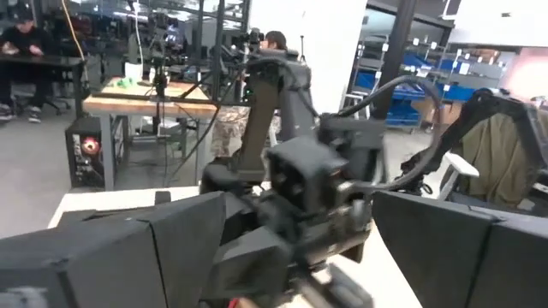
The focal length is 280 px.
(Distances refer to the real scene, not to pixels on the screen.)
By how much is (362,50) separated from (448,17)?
1577 mm

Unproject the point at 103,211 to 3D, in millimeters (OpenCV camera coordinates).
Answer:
(-382, 122, 610)

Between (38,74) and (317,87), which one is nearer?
(38,74)

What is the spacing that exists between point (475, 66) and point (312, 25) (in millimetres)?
2893

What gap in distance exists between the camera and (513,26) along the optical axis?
4.225 m

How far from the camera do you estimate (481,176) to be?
171.6cm

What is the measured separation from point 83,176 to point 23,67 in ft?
7.552

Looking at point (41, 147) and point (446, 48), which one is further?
point (446, 48)

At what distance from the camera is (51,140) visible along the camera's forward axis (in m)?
2.959

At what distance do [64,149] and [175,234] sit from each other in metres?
3.463

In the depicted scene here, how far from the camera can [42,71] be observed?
11.097 feet

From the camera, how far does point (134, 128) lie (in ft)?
10.198

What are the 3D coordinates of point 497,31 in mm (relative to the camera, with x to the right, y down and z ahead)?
(3543, -2005, 4374)

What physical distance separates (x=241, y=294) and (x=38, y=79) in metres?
4.462

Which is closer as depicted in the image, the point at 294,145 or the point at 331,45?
the point at 294,145

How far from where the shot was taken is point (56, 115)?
370.5 centimetres

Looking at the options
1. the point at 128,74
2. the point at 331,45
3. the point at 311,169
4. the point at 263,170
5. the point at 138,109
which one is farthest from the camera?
the point at 331,45

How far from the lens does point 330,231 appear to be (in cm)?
21.9

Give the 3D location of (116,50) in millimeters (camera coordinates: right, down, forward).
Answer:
(-2133, -1424, 3692)

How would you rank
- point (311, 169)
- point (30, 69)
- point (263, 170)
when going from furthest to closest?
point (30, 69), point (263, 170), point (311, 169)

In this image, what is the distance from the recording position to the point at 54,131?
10.494ft

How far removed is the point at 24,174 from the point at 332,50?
422.2cm

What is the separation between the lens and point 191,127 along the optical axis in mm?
3044
